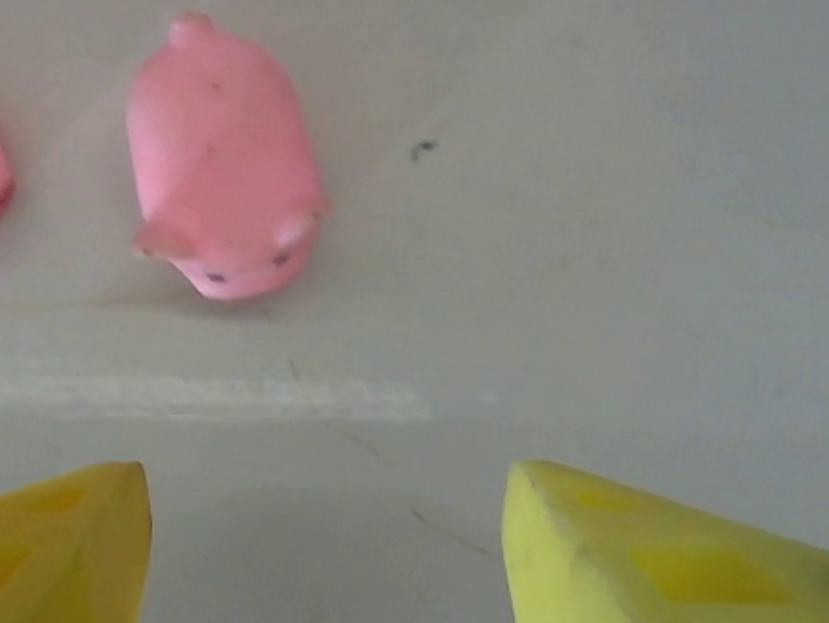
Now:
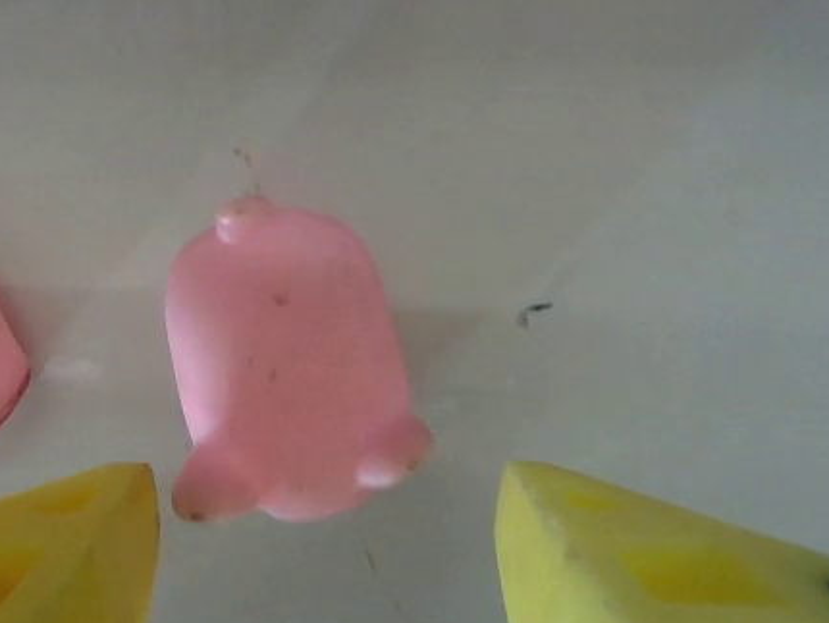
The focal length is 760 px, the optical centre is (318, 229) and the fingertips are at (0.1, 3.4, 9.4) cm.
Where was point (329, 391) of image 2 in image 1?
[253, 164]
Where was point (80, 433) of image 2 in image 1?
[52, 248]
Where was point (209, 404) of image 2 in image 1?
[159, 175]
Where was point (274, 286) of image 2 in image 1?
[213, 76]
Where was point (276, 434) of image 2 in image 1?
[212, 197]
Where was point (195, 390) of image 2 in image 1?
[148, 166]
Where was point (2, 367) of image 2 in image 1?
out of view
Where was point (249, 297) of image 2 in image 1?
[193, 84]
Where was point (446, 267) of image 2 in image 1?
[352, 108]
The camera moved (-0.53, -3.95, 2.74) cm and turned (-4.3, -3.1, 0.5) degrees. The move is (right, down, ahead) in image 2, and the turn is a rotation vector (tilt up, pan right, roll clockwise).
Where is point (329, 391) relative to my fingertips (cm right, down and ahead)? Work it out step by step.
Match in image 1: (253, 164)
Lens distortion: small
Corrected for the turn = (253, 164) rotated by (4.3, 3.1, -0.5) degrees = (293, 107)
Disparity in y = 107 - 391 = -284 px
Pixels from centre = 107 - 229 = -122 px
Depth = (focal length * move down - pixels from centre * move ahead) / disparity = (760 * (-3.95) - (-122) * 2.74) / (-284) = (-3002 - (-334.28)) / (-284) = -2667.72 / (-284) = 9.4 cm
Right of the camera = (x - centre x) * depth / focal length = (329 - 318) * 9.4 / 760 = 0.1 cm
Down from the camera = (y - centre y) * depth / focal length = (391 - 229) * 9.4 / 760 = 2.0 cm
From the fingertips = (right, down, depth) - fingertips = (0.1, 2.0, 9.4) - (0.1, 3.4, 9.4) = (0.0, -1.4, 0.0) cm
Between the fingers? maybe
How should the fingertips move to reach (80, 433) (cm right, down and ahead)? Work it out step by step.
Match in image 1: (52, 248)
Lens distortion: small
Corrected for the turn = (52, 248) rotated by (4.3, 3.1, -0.5) degrees = (97, 193)
Disparity in y = 193 - 433 = -240 px
Pixels from centre = 193 - 229 = -36 px
Depth = (focal length * move down - pixels from centre * move ahead) / disparity = (760 * (-3.95) - (-36) * 2.74) / (-240) = (-3002 - (-98.64)) / (-240) = -2903.36 / (-240) = 12.1 cm
Right of the camera = (x - centre x) * depth / focal length = (80 - 318) * 12.1 / 760 = -3.8 cm
Down from the camera = (y - centre y) * depth / focal length = (433 - 229) * 12.1 / 760 = 3.2 cm
From the fingertips = (right, down, depth) - fingertips = (-3.8, 3.2, 12.1) - (0.1, 3.4, 9.4) = (-3.9, -0.2, 2.7) cm
Between the fingers? no
